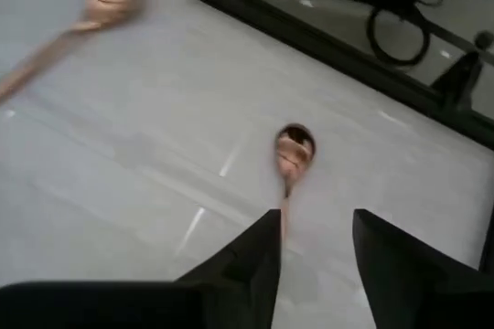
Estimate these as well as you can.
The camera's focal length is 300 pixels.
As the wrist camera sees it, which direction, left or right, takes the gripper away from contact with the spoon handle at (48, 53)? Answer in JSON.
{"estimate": "right"}

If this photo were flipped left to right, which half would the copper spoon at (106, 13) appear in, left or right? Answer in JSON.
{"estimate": "right"}

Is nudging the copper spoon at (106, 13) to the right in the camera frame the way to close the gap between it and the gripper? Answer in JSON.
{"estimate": "yes"}

